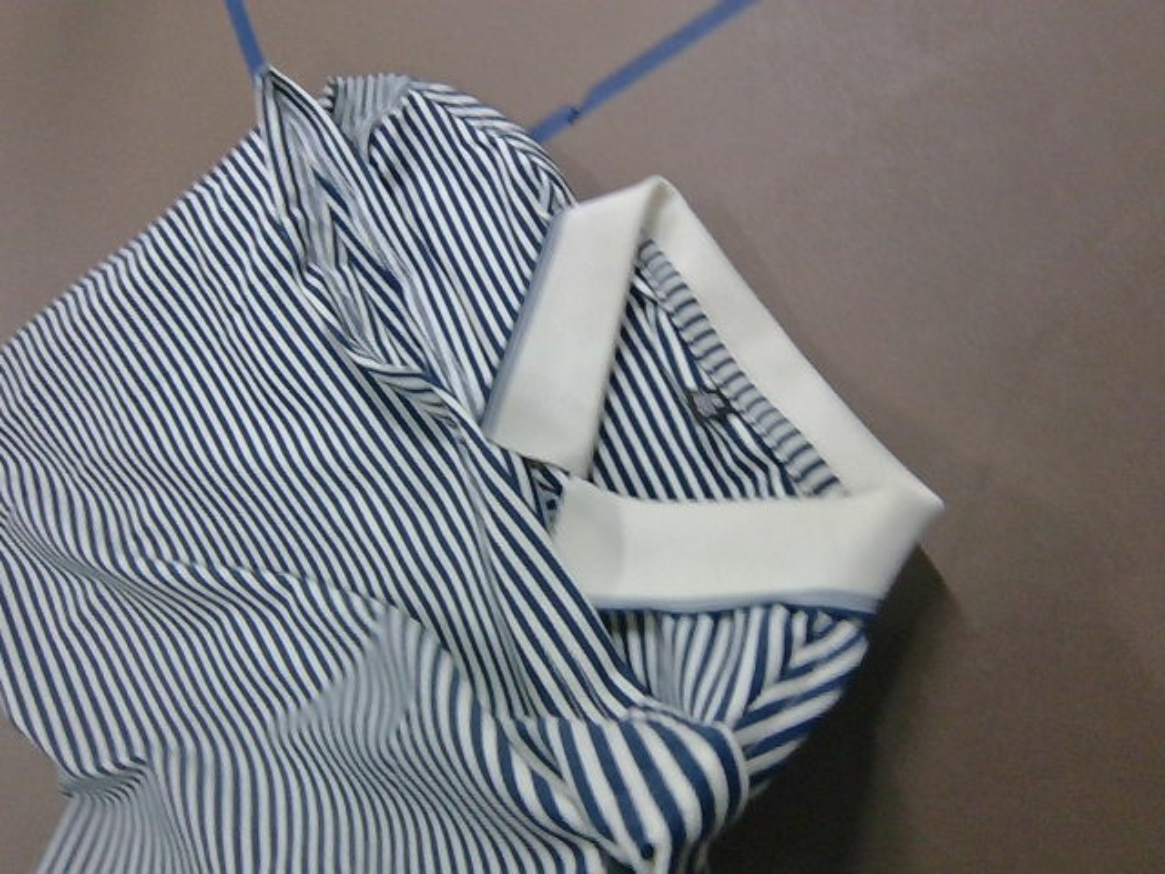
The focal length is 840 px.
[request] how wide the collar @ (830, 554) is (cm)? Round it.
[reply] around 10 cm
